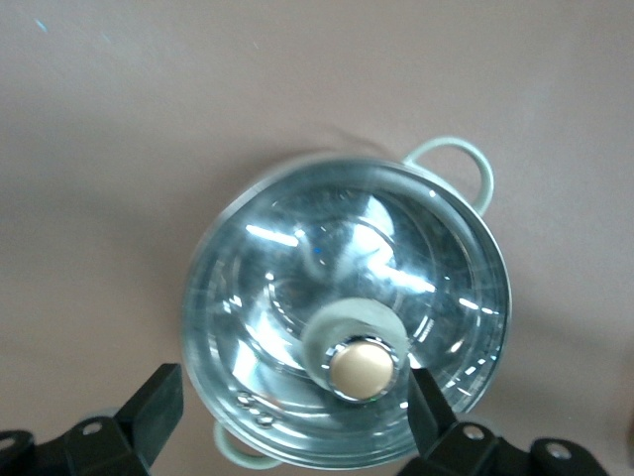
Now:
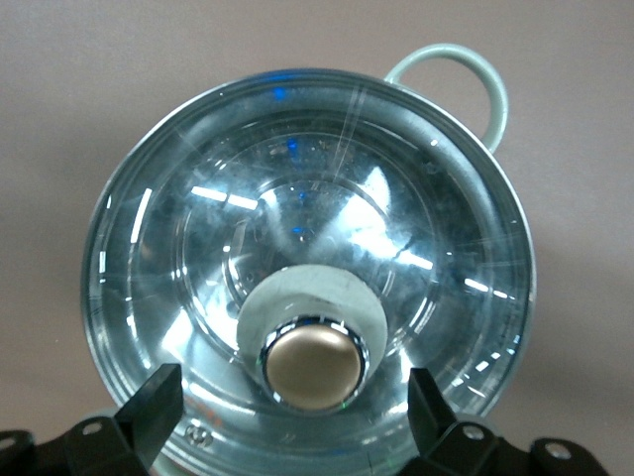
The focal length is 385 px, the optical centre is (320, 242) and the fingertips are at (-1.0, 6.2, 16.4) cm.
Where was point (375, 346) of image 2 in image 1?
[401, 355]
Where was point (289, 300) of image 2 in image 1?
[342, 323]
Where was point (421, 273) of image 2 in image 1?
[423, 296]
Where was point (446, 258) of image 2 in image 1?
[444, 281]
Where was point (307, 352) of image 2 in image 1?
[358, 360]
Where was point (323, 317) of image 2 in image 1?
[366, 336]
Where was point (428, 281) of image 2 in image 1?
[430, 299]
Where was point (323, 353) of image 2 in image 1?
[368, 360]
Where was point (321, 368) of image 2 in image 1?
[366, 370]
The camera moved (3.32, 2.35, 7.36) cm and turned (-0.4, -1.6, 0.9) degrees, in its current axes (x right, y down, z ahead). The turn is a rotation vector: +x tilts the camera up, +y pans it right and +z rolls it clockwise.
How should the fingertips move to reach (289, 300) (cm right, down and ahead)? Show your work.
In image 1: (342, 323)
Lens distortion: small
With the camera's turn undone = (342, 323) rotated by (0.4, 1.6, -0.9) degrees = (354, 320)
Parallax in x = 354 - 289 = 65 px
Pixels from centre = 354 - 320 = 34 px
Depth = (focal length * move right - pixels from centre * move ahead) / parallax = (385 * 3.32 - 34 * 7.36) / 65 = (1278.2 - 250.24) / 65 = 1027.96 / 65 = 15.8 cm
Right of the camera = (x - centre x) * depth / focal length = (289 - 320) * 15.8 / 385 = -1.3 cm
Down from the camera = (y - centre y) * depth / focal length = (300 - 242) * 15.8 / 385 = 2.4 cm
From the fingertips = (right, down, depth) - fingertips = (-1.3, 2.4, 15.8) - (-1.0, 6.2, 16.4) = (-0.3, -3.8, -0.6) cm
Between the fingers? no
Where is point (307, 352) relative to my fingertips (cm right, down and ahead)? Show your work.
In image 1: (358, 360)
Lens distortion: small
With the camera's turn undone = (358, 360) rotated by (0.4, 1.6, -0.9) degrees = (371, 357)
Parallax in x = 371 - 307 = 64 px
Pixels from centre = 371 - 320 = 51 px
Depth = (focal length * move right - pixels from centre * move ahead) / parallax = (385 * 3.32 - 51 * 7.36) / 64 = (1278.2 - 375.36) / 64 = 902.84 / 64 = 14.1 cm
Right of the camera = (x - centre x) * depth / focal length = (307 - 320) * 14.1 / 385 = -0.5 cm
Down from the camera = (y - centre y) * depth / focal length = (352 - 242) * 14.1 / 385 = 4.0 cm
From the fingertips = (right, down, depth) - fingertips = (-0.5, 4.0, 14.1) - (-1.0, 6.2, 16.4) = (0.5, -2.2, -2.3) cm
Between the fingers? no
